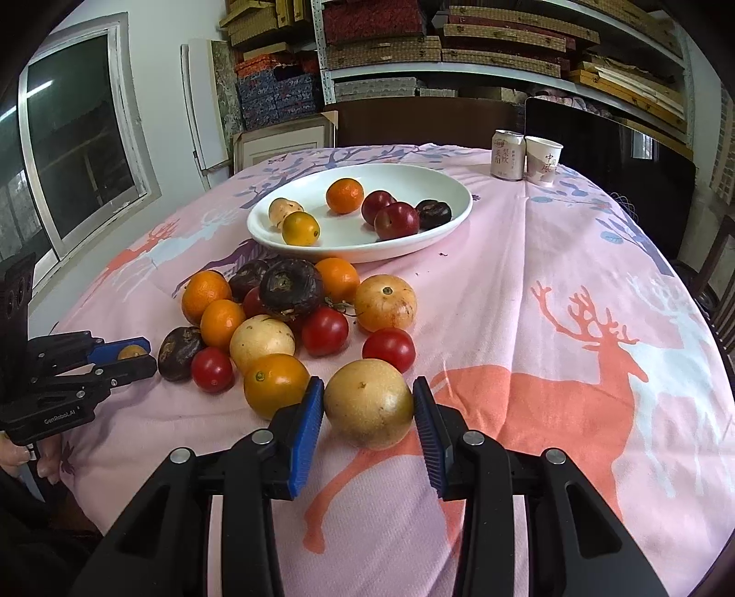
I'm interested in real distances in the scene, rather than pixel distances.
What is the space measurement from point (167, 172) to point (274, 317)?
1.485 metres

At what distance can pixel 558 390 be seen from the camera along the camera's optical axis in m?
0.138

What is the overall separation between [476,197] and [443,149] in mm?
331

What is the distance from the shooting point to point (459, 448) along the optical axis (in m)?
0.073

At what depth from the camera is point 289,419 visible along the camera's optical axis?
88mm

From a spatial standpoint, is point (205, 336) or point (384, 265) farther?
point (384, 265)

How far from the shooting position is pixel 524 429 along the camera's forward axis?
125mm

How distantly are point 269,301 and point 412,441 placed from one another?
0.115 meters

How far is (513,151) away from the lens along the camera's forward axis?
1.278ft

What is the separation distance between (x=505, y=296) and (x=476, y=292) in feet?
0.078

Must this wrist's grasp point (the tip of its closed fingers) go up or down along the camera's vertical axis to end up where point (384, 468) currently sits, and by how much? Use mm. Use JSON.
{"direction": "down", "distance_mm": 38}

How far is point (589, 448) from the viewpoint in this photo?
106 mm

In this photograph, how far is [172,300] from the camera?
0.252m

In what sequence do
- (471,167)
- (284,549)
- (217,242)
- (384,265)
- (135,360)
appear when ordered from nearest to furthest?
(284,549)
(135,360)
(384,265)
(217,242)
(471,167)

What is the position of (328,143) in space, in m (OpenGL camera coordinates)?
(-0.196, 0.810, -1.176)

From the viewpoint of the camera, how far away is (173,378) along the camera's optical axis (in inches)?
6.53

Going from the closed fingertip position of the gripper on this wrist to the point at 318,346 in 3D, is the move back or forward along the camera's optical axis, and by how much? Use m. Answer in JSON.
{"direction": "forward", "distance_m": 0.041}

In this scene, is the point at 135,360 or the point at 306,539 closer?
the point at 306,539

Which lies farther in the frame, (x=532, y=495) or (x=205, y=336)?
(x=205, y=336)

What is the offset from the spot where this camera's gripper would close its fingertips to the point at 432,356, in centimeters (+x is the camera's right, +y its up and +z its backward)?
(3.8, 1.0, -4.2)

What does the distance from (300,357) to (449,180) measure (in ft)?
0.942

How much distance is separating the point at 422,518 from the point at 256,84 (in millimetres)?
1884

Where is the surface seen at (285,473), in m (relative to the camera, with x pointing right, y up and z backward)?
(-0.022, -0.042, -0.064)

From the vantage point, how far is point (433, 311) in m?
0.203

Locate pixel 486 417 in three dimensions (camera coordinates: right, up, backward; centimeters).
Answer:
(6.2, -5.6, -13.4)

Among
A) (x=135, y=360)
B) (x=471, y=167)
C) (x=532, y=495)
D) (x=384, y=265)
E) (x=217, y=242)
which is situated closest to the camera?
(x=532, y=495)

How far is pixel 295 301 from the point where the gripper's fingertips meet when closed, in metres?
0.070
